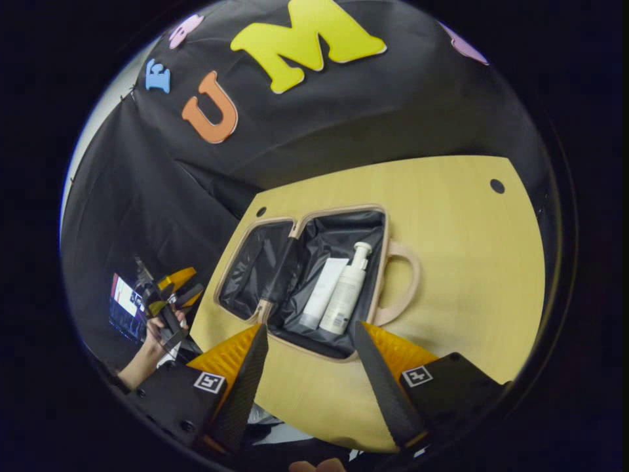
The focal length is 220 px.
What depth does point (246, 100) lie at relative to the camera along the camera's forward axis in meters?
0.53

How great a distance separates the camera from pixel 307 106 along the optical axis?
0.57 metres

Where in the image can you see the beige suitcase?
[384,270]

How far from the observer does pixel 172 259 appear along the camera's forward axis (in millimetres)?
993

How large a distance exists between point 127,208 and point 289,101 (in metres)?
0.87

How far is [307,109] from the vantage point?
57.8cm

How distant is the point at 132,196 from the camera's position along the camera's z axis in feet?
2.29

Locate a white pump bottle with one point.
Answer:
(348, 292)

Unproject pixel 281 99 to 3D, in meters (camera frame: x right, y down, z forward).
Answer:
(-0.095, -0.486, 0.542)

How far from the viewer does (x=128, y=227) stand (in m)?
0.78

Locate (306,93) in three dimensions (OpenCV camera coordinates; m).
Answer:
(-0.018, -0.496, 0.522)

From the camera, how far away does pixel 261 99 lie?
532 millimetres

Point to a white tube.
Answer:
[322,294]

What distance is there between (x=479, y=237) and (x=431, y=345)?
0.849 ft

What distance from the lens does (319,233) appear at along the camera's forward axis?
0.57m

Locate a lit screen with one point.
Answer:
[126, 305]
